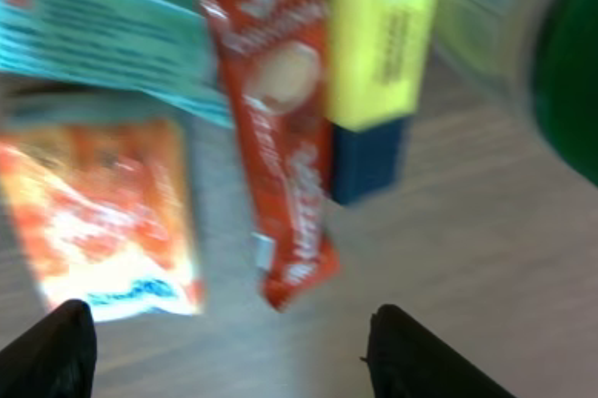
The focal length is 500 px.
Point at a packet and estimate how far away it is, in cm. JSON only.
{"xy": [85, 152], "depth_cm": 13.1}
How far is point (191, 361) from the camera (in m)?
0.224
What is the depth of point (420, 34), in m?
0.119
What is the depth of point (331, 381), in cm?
24.6
